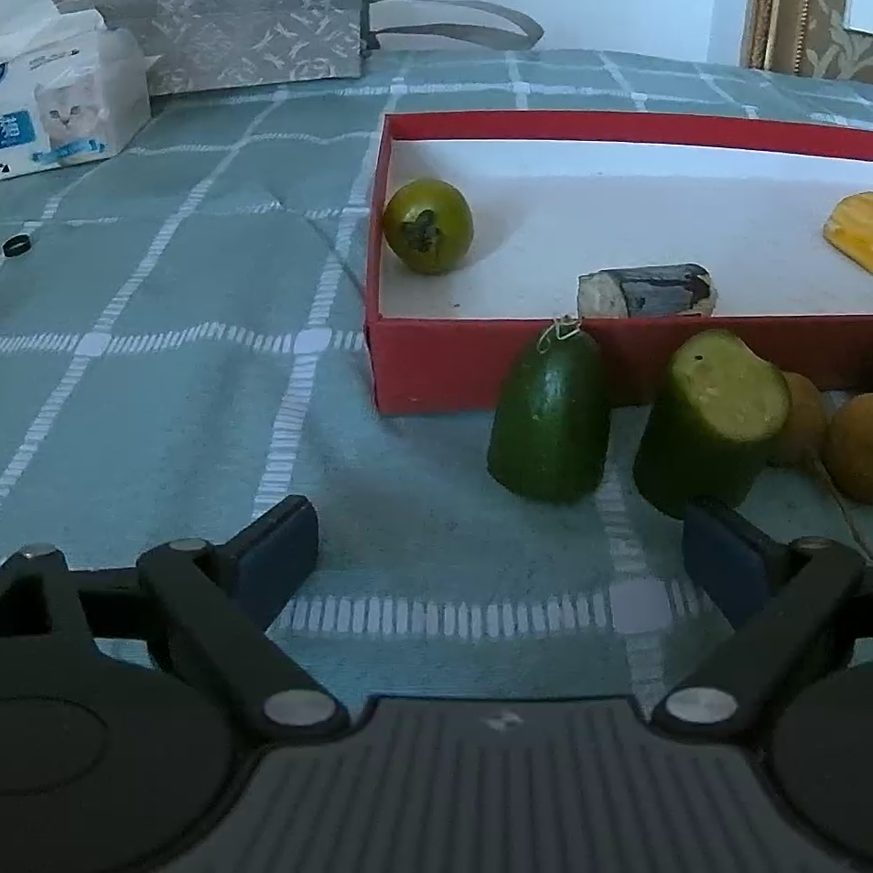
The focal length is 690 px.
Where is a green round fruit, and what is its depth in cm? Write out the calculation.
Position in the image: (429, 218)
Endpoints: (427, 178), (427, 274)
Apparent span = 274 - 178 = 96 px
Real span ≈ 3.6 cm
Distance = focal length · real span / apparent span = 690 · 3.6 / 96 = 25.9 cm
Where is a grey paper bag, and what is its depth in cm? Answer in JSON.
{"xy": [231, 11], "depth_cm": 45.6}
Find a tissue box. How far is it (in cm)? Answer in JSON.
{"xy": [69, 102], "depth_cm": 34.7}
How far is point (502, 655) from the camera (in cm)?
13.8
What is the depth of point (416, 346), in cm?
18.5
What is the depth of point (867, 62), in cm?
72.0
